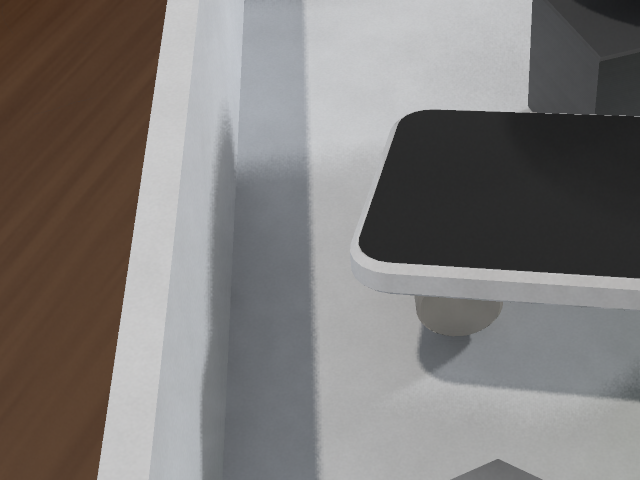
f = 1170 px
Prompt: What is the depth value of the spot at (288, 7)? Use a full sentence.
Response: In this image, the depth of the spot at (288, 7) is roughly 44.0 centimeters.

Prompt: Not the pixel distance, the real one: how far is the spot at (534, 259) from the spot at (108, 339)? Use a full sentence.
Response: The spot at (534, 259) and the spot at (108, 339) sit about 12.7 centimeters from each other.

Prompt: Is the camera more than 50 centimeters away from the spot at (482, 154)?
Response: no

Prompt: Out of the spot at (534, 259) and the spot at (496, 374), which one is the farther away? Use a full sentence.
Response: Depth comparison of the spot at (534, 259) and the spot at (496, 374): the farther is the spot at (496, 374).

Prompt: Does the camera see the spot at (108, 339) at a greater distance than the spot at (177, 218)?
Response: yes

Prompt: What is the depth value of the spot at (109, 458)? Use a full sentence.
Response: In camera coordinates, the spot at (109, 458) has a depth of 18.9 centimeters.

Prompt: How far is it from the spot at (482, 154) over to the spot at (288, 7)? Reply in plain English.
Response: Straight-line distance, the spot at (482, 154) to the spot at (288, 7): 17.7 centimeters.

